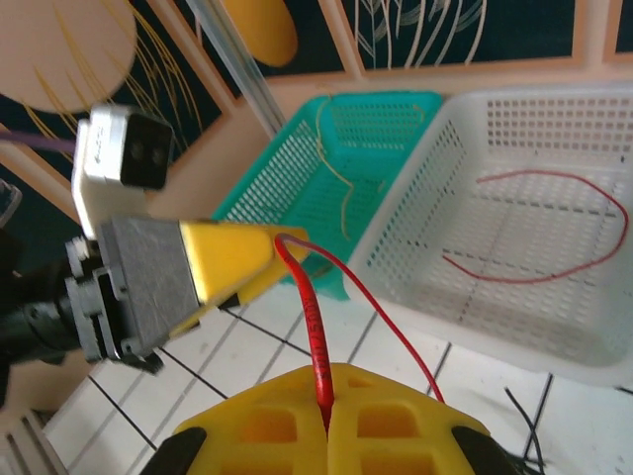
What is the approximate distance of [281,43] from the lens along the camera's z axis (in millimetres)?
722

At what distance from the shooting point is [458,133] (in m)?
0.54

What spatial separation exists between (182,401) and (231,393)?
0.265 ft

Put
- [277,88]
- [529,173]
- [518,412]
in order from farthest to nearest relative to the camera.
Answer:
[277,88], [529,173], [518,412]

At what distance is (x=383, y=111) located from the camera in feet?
2.06

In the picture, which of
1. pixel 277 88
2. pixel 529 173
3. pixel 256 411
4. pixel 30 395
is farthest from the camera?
pixel 277 88

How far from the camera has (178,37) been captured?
2.332 ft

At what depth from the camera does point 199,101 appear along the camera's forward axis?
0.77 m

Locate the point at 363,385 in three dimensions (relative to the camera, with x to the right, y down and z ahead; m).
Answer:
(0.009, 0.029, 0.078)

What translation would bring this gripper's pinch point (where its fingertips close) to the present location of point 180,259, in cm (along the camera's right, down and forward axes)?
(-5.8, -2.7, 6.6)

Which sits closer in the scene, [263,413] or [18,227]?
[263,413]

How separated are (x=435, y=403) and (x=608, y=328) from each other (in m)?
0.39

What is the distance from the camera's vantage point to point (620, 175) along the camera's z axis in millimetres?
467

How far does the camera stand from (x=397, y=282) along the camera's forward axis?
18.71 inches

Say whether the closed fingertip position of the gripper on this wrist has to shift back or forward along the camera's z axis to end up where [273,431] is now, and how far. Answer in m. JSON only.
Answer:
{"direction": "back", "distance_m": 0.021}

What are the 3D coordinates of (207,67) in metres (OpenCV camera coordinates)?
(-0.215, -0.342, 0.765)

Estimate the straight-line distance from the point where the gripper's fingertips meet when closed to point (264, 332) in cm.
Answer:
47.7

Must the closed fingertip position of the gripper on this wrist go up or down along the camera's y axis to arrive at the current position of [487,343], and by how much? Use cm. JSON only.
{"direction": "down", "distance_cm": 4.9}

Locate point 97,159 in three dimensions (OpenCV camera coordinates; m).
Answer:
(-0.116, -0.043, 0.206)

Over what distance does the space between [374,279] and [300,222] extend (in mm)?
249

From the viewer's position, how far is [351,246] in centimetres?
58.1

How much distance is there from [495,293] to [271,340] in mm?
294

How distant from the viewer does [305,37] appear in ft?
2.23

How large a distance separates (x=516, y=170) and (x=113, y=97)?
25.49 inches

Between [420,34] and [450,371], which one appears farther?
[420,34]

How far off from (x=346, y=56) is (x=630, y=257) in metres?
0.51
